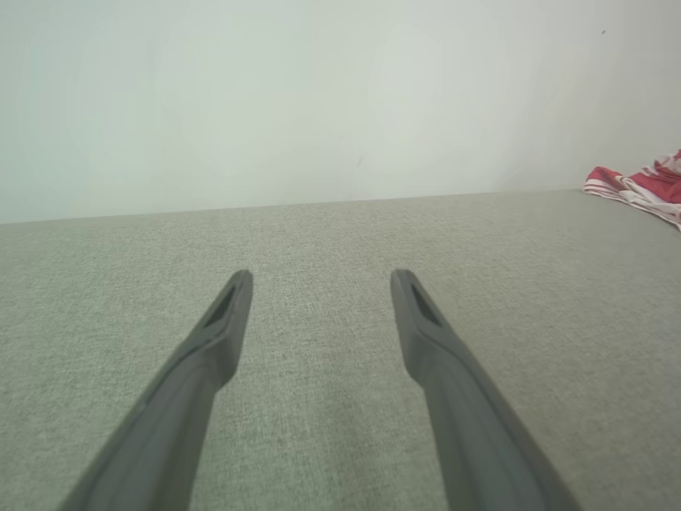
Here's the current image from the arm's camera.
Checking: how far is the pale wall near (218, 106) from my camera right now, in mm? about 458 millimeters
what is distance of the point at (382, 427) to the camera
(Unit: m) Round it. about 0.15 meters
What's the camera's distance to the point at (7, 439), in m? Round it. about 0.12 meters
